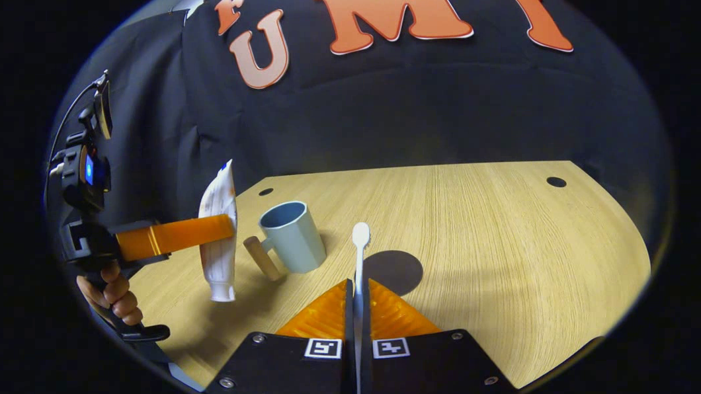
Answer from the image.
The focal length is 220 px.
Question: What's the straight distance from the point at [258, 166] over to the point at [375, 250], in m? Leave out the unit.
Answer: 0.686

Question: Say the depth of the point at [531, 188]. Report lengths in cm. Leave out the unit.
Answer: 32.8

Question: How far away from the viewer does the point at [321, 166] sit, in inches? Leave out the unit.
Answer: 27.6

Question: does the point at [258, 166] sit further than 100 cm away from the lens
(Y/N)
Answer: N

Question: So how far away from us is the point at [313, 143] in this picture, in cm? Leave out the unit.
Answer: 64.7

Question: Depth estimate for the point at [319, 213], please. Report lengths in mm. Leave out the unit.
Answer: 448

